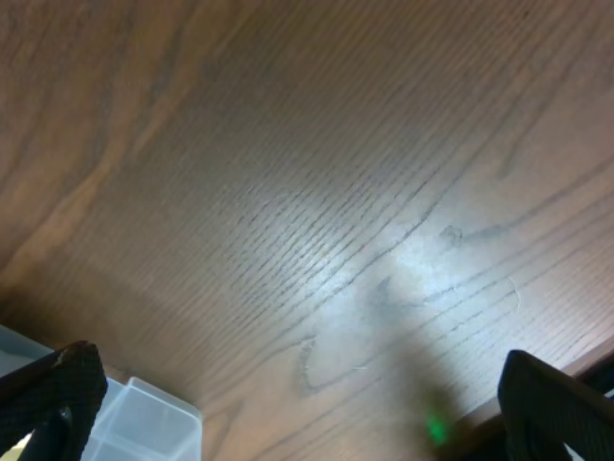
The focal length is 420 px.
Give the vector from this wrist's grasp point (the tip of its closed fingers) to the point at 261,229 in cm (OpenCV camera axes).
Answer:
(-2.7, -3.5, 17.3)

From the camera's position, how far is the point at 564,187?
27.3cm

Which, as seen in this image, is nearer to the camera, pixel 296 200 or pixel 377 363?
pixel 296 200

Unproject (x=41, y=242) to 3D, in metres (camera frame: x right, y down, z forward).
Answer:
(-0.170, 0.008, 0.259)

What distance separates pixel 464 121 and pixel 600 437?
8.38 inches

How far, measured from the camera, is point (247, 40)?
0.219 meters

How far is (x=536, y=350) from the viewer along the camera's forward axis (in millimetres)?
335

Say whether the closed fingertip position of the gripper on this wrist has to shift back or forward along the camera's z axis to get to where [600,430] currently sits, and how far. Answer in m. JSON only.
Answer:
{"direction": "back", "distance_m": 0.029}

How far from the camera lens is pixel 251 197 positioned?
25.8 centimetres

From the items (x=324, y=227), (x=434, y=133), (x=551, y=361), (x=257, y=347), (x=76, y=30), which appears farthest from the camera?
(x=551, y=361)

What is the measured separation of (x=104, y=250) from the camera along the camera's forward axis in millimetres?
265

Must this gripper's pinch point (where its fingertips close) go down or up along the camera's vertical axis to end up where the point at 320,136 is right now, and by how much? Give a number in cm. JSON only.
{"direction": "up", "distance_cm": 9.0}

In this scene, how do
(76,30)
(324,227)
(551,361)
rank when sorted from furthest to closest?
(551,361) > (324,227) > (76,30)

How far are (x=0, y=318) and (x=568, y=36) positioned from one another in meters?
0.400

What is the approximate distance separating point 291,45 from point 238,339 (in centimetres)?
20.3

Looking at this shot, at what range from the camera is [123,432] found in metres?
0.332

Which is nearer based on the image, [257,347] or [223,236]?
[223,236]

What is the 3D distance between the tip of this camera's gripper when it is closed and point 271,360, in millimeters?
233

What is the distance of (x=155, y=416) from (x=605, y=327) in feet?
1.195

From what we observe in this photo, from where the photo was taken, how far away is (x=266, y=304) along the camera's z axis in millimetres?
294

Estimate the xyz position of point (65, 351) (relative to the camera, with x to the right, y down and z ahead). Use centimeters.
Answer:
(-4.9, 2.5, 8.3)

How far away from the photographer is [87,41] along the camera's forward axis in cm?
21.2

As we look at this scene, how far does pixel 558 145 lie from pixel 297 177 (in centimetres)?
16.4

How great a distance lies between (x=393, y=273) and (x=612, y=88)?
171mm

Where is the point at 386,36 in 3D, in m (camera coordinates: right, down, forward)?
(0.043, -0.105, 0.224)

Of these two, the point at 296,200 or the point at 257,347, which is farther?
the point at 257,347

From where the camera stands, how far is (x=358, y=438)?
36.4 centimetres
